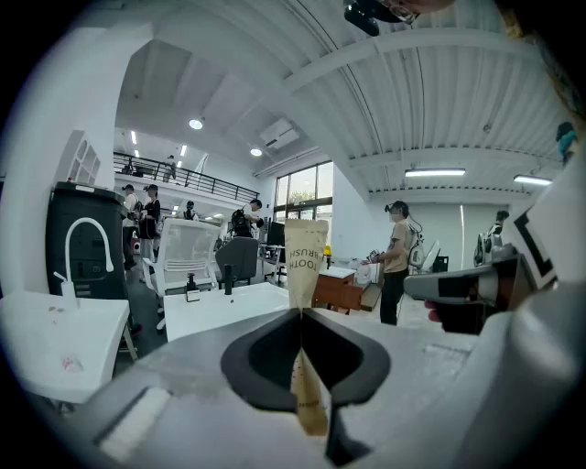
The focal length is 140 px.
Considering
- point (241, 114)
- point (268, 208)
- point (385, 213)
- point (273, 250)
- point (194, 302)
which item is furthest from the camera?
point (268, 208)

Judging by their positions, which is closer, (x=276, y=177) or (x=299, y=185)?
(x=299, y=185)

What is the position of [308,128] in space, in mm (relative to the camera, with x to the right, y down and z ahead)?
(154, -1398, 1509)

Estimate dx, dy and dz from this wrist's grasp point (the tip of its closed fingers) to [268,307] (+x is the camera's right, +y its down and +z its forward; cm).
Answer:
(-14.6, 30.1, 53.7)

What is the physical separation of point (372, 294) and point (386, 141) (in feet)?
9.72

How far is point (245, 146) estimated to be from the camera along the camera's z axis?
5.54 metres

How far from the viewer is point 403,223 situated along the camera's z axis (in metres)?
1.28

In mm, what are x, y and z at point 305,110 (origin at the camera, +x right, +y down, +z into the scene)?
(108, -1485, 1279)

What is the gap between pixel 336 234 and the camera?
4283 mm

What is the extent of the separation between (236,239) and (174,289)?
23.80 inches

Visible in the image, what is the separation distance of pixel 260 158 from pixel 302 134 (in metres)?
2.79

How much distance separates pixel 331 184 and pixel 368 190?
1458 mm

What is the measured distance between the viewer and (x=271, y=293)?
2.723 ft

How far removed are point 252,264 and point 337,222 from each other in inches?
139.35

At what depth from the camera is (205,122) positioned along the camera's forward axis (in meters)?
3.95

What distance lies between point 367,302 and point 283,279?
1.75 meters

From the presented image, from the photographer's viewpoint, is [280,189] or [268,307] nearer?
[268,307]

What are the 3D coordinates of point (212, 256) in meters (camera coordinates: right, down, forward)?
(-0.720, 0.172, 1.085)

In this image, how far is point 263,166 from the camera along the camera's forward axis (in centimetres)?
649.9

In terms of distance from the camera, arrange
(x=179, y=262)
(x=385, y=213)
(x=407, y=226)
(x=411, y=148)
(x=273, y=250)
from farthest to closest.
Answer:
(x=385, y=213), (x=273, y=250), (x=411, y=148), (x=407, y=226), (x=179, y=262)

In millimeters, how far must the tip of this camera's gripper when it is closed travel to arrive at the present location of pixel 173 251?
1071

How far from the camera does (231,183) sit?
599.6cm

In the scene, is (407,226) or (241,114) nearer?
(407,226)

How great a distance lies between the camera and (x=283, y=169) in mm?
5931

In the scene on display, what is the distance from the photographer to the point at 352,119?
1.45 m

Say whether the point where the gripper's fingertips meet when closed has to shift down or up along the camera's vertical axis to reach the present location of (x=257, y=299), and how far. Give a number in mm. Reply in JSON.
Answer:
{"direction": "down", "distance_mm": 299}

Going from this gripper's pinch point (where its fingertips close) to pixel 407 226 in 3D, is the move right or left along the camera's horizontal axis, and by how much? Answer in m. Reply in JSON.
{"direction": "right", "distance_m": 1.195}
